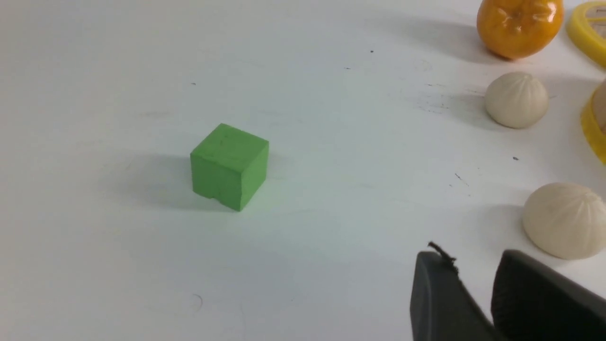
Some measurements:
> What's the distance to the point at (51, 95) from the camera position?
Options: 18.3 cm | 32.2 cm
32.2 cm
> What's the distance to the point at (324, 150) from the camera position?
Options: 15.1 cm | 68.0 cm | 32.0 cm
32.0 cm
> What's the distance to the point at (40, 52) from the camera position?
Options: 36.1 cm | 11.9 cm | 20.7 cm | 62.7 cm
36.1 cm
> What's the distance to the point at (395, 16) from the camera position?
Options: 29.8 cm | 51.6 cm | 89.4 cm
51.6 cm
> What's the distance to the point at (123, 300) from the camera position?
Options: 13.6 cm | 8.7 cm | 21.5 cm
21.5 cm
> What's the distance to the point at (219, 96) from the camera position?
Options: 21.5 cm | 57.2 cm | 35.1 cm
35.1 cm
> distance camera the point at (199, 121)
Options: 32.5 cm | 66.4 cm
32.5 cm
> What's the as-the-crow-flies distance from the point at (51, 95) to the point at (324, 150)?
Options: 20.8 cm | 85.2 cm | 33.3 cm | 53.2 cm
20.8 cm
